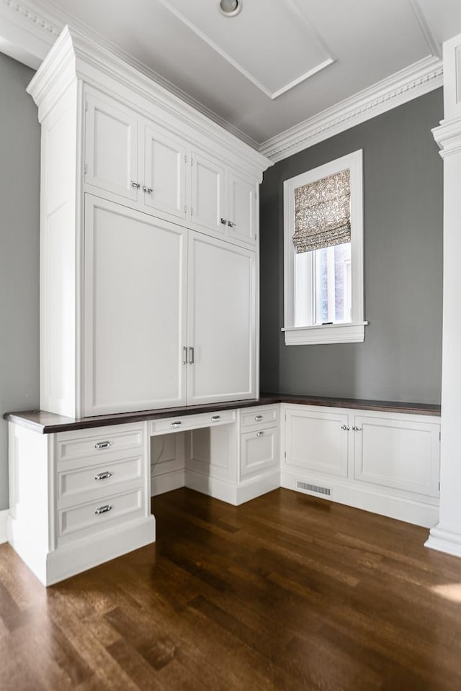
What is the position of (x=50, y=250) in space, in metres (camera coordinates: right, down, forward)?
(-1.14, -0.60, 2.52)

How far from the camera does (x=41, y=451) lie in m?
2.05

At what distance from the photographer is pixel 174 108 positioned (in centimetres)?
271

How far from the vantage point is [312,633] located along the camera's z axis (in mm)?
1610

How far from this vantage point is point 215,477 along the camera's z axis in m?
3.19

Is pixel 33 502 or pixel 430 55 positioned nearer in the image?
pixel 33 502

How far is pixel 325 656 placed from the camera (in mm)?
1488

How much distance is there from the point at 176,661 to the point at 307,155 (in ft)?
12.9

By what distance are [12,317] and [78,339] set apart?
611mm

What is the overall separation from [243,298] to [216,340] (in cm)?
49

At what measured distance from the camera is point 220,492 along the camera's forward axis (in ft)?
10.3

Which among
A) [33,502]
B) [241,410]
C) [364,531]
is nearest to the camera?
[33,502]

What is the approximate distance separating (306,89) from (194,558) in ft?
11.7

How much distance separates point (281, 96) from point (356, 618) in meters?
3.69

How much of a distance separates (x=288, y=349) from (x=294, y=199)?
1.47m

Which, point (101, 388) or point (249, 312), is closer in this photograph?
point (101, 388)

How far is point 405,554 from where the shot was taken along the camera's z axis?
2275mm

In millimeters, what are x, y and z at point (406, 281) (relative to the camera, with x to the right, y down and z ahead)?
(1376, -498, 3109)

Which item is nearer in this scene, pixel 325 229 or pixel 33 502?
pixel 33 502

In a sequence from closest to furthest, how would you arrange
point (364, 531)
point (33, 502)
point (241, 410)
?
point (33, 502) < point (364, 531) < point (241, 410)

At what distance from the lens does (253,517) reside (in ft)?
9.16

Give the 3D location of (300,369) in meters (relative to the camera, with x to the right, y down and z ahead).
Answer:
(0.66, 0.23, 3.79)

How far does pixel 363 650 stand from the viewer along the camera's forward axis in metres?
1.52
